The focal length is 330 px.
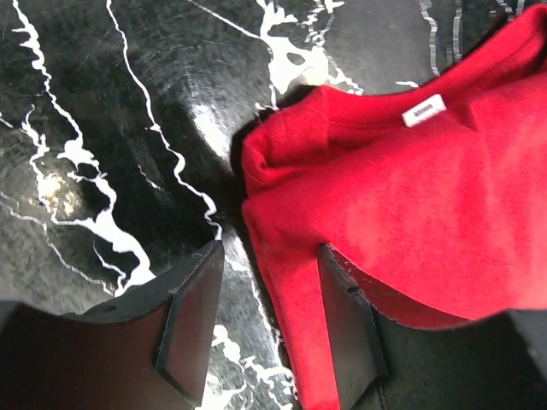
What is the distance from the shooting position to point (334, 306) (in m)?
0.116

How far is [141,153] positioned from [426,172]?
0.408 ft

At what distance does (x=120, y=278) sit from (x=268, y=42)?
0.380 ft

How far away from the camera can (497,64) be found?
18.4cm

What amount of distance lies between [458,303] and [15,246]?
21.3 centimetres

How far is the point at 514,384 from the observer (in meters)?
0.034

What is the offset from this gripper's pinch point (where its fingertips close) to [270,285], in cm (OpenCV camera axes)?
(0.0, 1.7, 0.8)

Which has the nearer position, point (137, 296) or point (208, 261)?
point (137, 296)

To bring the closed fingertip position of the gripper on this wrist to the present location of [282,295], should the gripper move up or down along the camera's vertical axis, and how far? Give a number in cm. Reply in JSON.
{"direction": "down", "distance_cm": 2.1}

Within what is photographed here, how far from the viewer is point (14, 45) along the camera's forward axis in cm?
10.2

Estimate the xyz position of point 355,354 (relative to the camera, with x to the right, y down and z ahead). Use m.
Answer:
(0.021, 0.038, 0.086)

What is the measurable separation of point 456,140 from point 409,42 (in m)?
0.054

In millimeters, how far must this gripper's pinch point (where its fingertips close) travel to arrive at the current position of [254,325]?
55

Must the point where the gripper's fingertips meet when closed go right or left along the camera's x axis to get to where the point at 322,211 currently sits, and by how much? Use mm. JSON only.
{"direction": "right", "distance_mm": 22}

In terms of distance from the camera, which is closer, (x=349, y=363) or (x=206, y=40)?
(x=349, y=363)

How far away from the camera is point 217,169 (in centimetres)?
14.3

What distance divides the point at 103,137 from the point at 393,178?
11.9cm

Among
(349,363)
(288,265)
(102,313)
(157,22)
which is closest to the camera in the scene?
(102,313)

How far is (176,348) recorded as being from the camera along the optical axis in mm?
82

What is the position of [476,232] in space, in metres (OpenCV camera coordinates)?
(0.107, 0.013, 0.176)

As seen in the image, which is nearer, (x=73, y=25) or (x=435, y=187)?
(x=73, y=25)

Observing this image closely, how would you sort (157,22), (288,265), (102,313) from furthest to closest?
(288,265) → (157,22) → (102,313)

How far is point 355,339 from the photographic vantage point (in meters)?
0.085

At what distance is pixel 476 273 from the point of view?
0.184m

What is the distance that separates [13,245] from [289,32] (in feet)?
0.438

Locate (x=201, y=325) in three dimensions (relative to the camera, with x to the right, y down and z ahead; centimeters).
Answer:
(-2.4, 3.8, 10.7)

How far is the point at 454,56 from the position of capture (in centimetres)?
17.7
